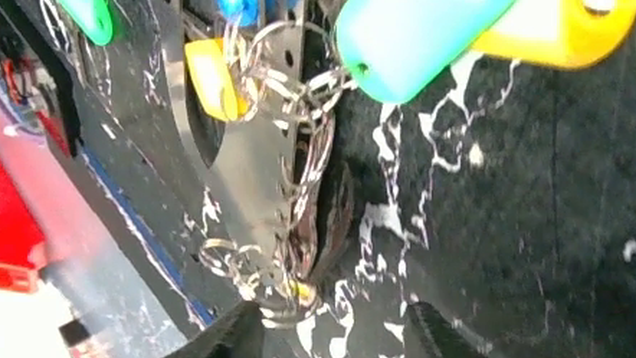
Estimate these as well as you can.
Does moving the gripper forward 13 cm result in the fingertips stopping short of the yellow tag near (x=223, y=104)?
No.
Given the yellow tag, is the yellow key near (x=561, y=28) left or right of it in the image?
Right.
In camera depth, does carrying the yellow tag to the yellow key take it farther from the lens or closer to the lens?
Closer.
